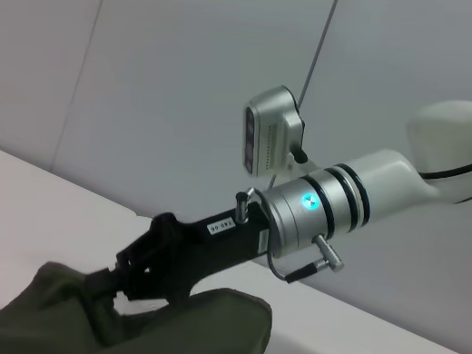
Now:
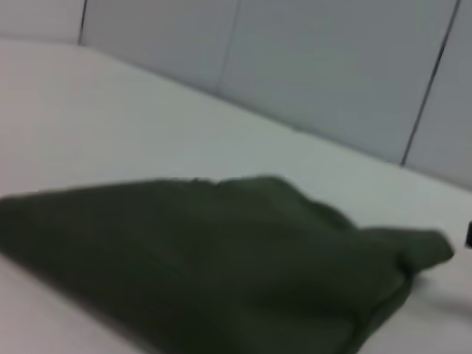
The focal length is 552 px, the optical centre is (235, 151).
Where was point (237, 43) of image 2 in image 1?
[75, 114]
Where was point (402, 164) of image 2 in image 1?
hidden
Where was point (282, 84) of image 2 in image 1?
[124, 163]
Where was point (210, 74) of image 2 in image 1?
[41, 146]
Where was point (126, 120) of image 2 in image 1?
out of view
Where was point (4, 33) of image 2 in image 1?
out of view
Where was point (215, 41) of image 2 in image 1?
[50, 110]
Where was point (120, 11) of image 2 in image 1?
out of view
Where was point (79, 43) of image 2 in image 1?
out of view
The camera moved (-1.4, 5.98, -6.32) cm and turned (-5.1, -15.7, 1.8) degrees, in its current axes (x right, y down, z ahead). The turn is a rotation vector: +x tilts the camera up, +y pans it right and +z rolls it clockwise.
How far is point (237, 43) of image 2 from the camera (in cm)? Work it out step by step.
In image 1: (75, 114)
Lens distortion: small
Without the rotation = (75, 114) rotated by (5.1, 15.7, -1.8) degrees = (228, 69)
Parallax in y = 69 - 43 = 26 px
Pixels from centre = 69 - 151 = -82 px
Depth = (focal length × move down - pixels from centre × move ahead) / parallax = (552 × 5.98 - (-82) × (-6.32)) / 26 = (3300.96 - 518.24) / 26 = 2782.72 / 26 = 107.0 cm
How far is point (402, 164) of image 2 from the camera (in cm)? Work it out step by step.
In image 1: hidden, so can't triangulate
Depth ≈ 89.8 cm
